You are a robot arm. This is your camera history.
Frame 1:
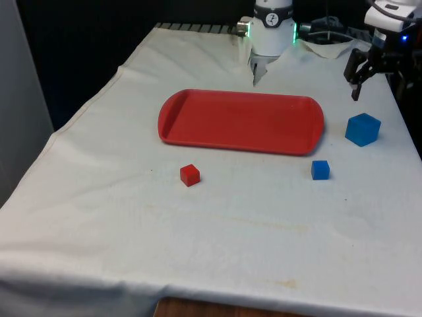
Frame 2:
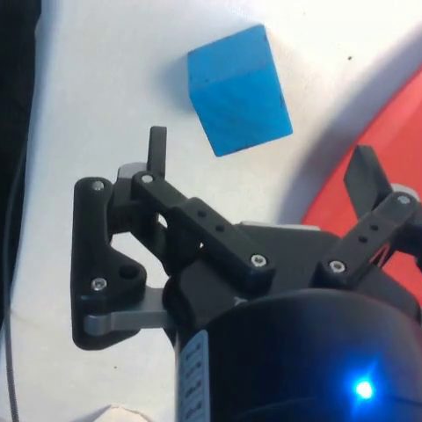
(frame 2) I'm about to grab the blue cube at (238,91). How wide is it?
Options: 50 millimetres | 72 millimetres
50 millimetres
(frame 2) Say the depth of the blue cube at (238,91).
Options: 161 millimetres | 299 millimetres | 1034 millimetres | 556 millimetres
299 millimetres
